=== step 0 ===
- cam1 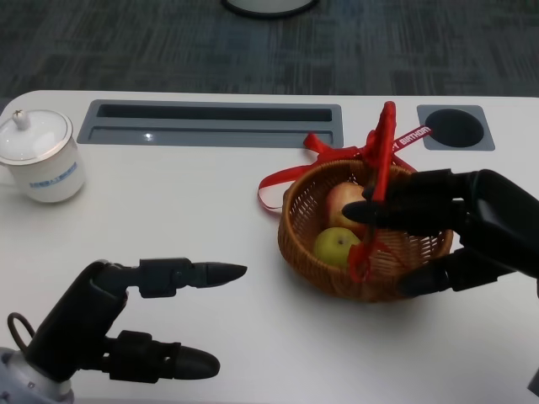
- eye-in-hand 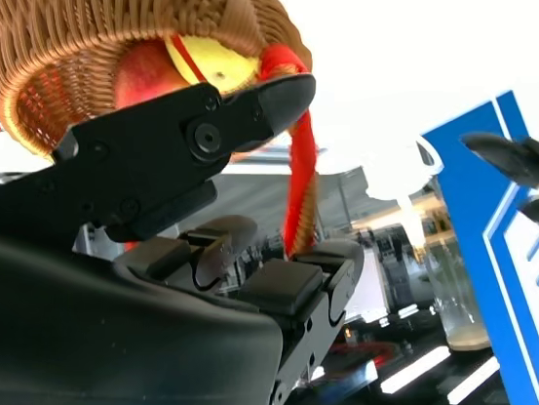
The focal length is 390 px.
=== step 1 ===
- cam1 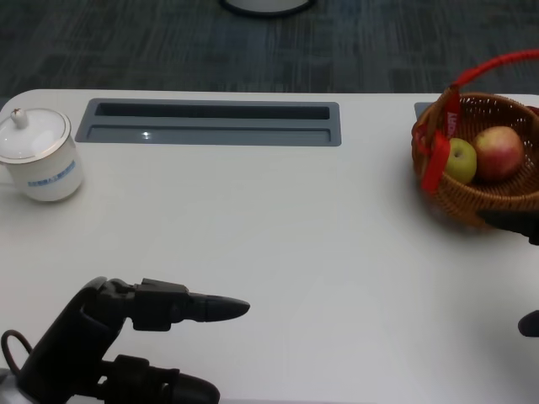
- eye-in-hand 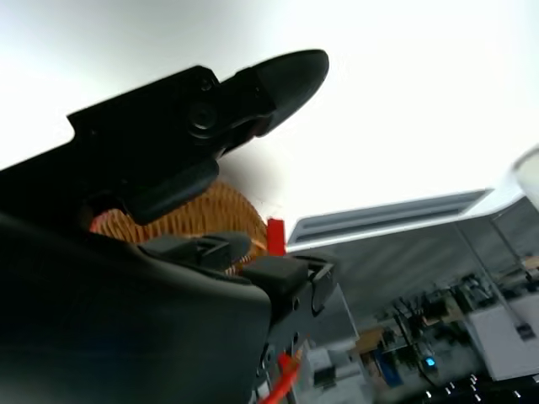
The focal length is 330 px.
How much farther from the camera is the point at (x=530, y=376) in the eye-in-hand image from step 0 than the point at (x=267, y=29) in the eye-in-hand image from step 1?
72.0cm
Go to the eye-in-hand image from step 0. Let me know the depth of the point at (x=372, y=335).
489.9cm
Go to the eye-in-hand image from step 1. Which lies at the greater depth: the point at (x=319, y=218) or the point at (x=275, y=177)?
the point at (x=319, y=218)
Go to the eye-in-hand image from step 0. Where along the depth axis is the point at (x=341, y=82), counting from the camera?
41.9cm
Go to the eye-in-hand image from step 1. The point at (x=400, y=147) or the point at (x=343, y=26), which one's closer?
the point at (x=343, y=26)
